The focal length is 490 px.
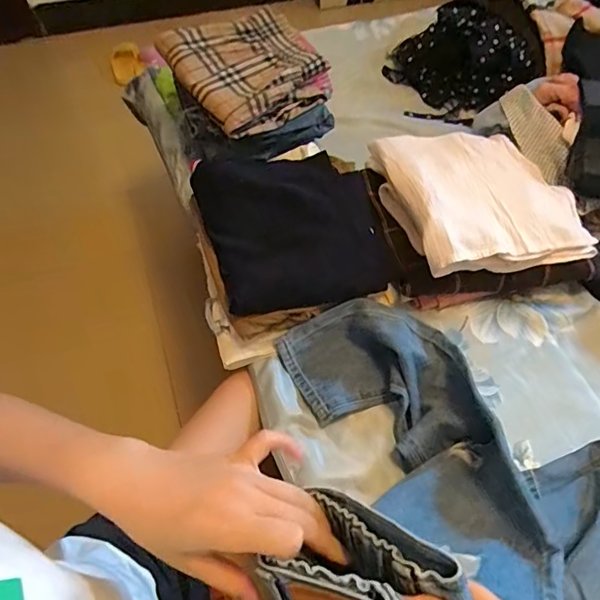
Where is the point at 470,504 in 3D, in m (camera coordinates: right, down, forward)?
(0.191, 0.230, 0.542)

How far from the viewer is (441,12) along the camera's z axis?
978 mm

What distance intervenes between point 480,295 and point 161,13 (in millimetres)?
1934

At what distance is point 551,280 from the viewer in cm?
76.9

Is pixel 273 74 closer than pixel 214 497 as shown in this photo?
No

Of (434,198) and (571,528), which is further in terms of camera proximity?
(434,198)

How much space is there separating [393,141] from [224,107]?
0.280 meters

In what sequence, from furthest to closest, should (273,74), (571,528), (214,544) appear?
(273,74) > (571,528) > (214,544)

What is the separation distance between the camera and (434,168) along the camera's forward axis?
2.486ft

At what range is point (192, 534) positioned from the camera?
28.9cm

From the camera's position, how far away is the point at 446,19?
981mm

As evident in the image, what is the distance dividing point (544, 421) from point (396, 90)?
73.6cm

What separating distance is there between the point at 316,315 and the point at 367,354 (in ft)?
0.302

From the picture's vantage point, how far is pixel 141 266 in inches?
42.02

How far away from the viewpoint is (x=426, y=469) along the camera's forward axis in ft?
1.958

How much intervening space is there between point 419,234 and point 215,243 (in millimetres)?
306

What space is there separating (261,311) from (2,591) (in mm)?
476

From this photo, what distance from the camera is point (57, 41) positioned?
1.729m

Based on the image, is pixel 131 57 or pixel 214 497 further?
pixel 131 57

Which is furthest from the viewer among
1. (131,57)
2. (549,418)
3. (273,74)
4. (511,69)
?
(131,57)

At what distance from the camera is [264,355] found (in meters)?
0.702

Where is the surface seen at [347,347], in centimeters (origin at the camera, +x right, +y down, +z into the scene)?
(6.8, 6.9, 70.2)

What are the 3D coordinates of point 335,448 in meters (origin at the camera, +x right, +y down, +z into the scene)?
(0.047, 0.200, 0.654)
